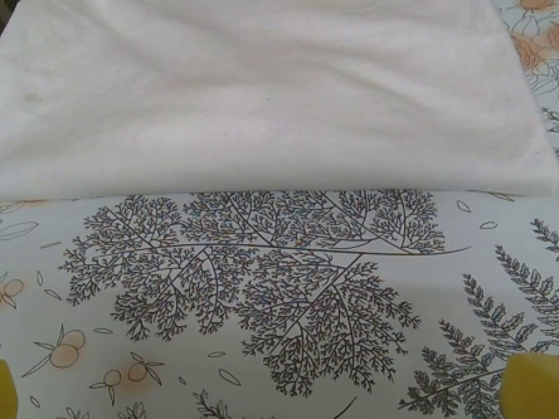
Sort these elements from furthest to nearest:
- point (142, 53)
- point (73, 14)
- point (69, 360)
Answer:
point (73, 14) > point (142, 53) > point (69, 360)

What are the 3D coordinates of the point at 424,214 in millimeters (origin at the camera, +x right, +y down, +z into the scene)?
(58, 2, 199)

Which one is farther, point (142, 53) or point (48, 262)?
point (142, 53)

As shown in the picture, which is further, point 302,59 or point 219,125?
point 302,59

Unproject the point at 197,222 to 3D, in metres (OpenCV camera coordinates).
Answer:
(-0.036, 0.005, 0.210)

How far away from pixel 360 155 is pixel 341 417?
0.093m

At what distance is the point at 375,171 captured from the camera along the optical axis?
190 mm

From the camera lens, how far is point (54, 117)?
0.236 meters

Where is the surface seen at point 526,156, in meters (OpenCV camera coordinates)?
(0.092, -0.020, 0.187)

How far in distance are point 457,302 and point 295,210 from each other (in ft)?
0.236

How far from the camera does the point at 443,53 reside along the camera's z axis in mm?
227

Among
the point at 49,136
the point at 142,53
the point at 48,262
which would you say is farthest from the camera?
the point at 142,53

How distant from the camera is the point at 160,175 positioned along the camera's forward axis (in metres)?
0.208

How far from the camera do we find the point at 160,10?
0.289m

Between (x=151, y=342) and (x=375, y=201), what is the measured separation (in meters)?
0.105

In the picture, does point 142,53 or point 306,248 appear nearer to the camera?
point 306,248

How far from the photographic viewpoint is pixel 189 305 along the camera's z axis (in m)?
0.185

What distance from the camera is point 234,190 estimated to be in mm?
209

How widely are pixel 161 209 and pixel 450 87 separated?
0.447 ft

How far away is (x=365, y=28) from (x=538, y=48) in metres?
0.090

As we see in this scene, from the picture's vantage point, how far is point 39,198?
224 mm

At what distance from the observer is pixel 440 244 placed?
190 mm

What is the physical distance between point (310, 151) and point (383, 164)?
2.8cm
